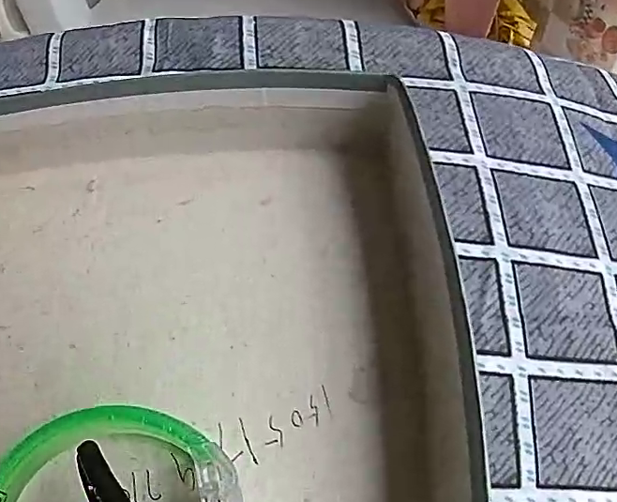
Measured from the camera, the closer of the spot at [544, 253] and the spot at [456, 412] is the spot at [456, 412].
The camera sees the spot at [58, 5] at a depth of 106 cm.
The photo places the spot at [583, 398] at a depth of 17 cm.
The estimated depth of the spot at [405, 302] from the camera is 17 cm.
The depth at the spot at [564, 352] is 17 cm.
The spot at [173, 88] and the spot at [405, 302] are 10 cm apart.
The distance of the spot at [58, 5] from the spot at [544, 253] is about 116 cm.
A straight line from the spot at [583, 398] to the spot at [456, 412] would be 6 cm long.
